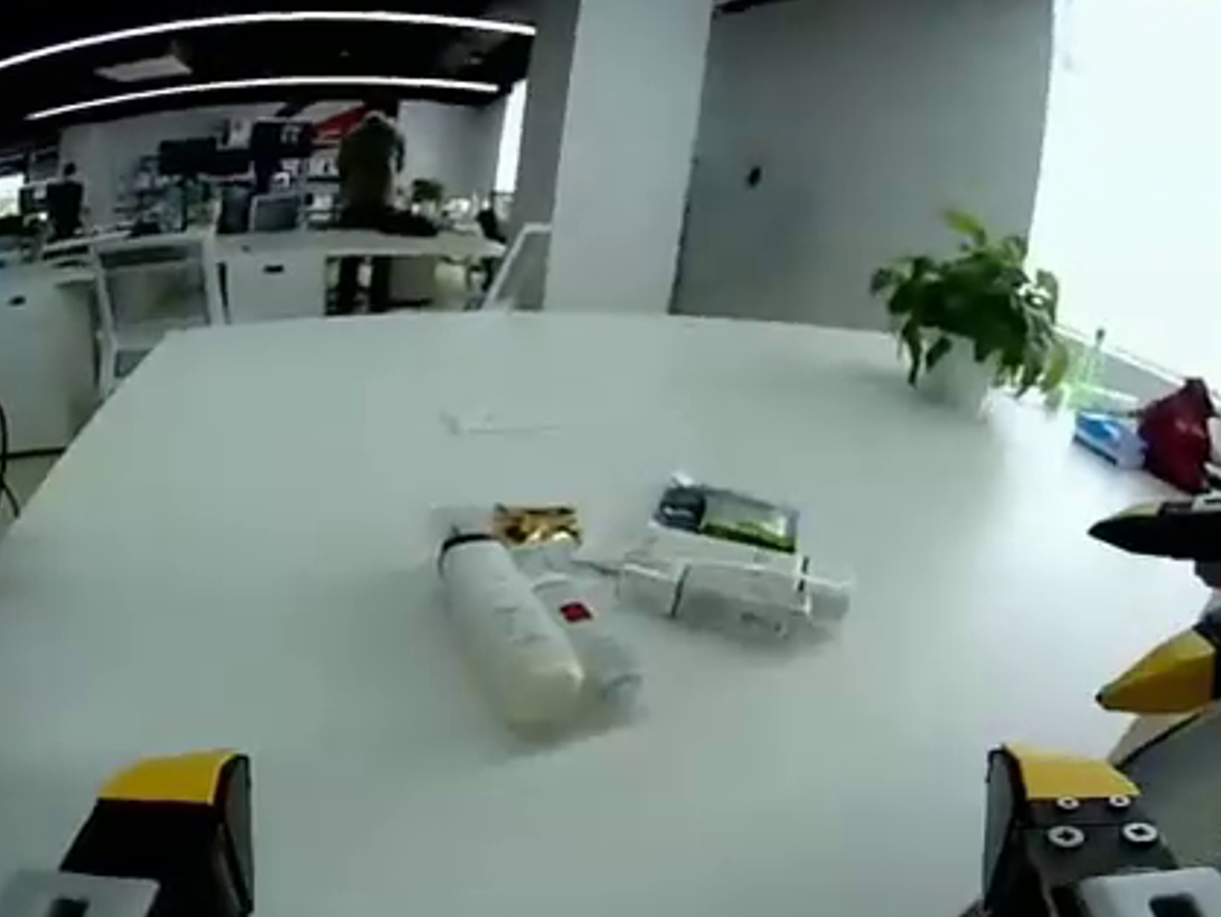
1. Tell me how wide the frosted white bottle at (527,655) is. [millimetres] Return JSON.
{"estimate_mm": 48}
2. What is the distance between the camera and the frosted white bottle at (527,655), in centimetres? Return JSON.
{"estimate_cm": 29.0}
